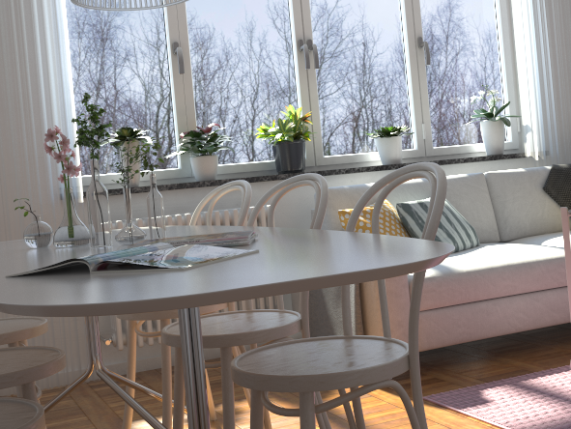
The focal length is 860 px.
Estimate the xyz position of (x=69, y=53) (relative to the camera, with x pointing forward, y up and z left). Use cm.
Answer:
(418, 79, 106)

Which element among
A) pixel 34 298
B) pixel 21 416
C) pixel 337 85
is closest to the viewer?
pixel 34 298

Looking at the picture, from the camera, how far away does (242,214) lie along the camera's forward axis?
2.98 m

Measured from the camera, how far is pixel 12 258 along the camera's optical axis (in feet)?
7.14

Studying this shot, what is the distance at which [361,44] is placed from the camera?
5.19m

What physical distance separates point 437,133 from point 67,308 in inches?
176

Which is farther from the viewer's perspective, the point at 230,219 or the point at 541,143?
the point at 541,143

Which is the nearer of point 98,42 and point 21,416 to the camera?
point 21,416

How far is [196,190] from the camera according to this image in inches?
178

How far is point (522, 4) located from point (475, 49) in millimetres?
427

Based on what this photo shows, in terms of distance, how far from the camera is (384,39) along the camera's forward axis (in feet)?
17.2

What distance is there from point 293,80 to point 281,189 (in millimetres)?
2419

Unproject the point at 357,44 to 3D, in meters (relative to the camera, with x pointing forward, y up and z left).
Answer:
(5.17, 1.03, -0.44)

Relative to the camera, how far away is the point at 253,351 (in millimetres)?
2025

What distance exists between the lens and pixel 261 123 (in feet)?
16.2

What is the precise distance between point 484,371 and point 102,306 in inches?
114

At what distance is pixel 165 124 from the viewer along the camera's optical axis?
4.71 metres

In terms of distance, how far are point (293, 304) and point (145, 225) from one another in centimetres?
89

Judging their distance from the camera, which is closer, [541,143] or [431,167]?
[431,167]

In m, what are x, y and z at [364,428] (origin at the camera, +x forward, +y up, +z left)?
(2.13, -0.52, -0.19)

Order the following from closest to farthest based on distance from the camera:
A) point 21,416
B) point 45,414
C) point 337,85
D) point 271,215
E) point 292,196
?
point 21,416, point 271,215, point 45,414, point 292,196, point 337,85

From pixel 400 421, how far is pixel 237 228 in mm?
1033

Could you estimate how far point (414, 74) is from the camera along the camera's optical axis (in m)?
5.28
